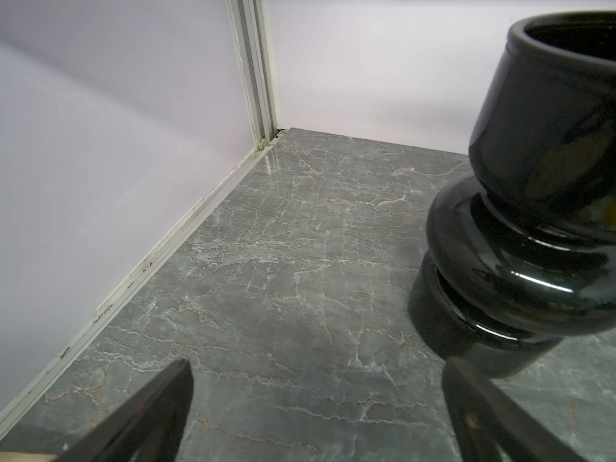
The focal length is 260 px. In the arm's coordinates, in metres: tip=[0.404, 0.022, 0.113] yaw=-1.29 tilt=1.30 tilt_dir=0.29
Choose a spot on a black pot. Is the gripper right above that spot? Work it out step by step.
Black pot: pixel (539, 200)
Spot straight below the gripper: (316, 440)
Offset right in the image ≈ 0.093 m
Offset up in the image ≈ 0.047 m
Image right, in the arm's axes = (cos(yaw), sin(yaw)) = (cos(-1.29), sin(-1.29)) = (0.277, -0.961)
Image up, in the arm's axes = (-sin(yaw), cos(yaw)) = (0.961, 0.277)
Move = offset right * image right + offset up * image up = 0.093 * (0.277, -0.961) + 0.047 * (0.961, 0.277) = (0.071, -0.076) m
Goal = tip + move = (0.404, 0.022) + (0.071, -0.076) = (0.475, -0.054) m
Distance to move = sqrt(0.071^2 + (-0.076)^2) = 0.104 m
Lined up (within 0.02 m)? 0.104 >= 0.02, so no
